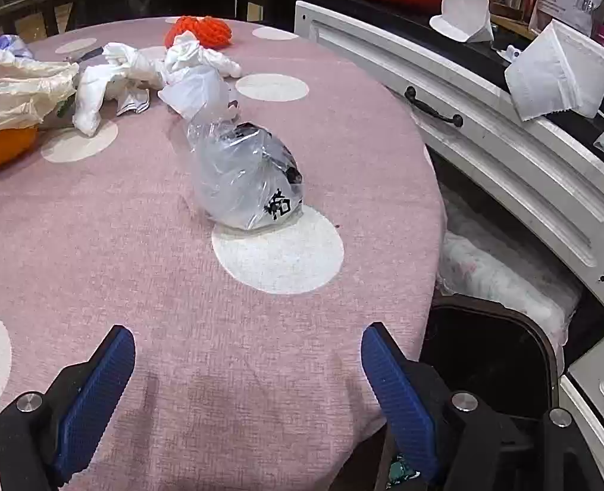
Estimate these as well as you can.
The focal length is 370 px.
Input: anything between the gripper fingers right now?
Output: No, they're open and empty
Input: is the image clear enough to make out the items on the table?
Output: Yes, it's evenly lit and mostly sharp, though a bit grainy.
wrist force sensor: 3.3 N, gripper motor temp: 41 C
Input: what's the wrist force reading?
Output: 3.3 N
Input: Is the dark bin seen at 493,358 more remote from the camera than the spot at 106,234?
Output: yes
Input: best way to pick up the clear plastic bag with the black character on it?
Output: Pinch gently, lift slowly
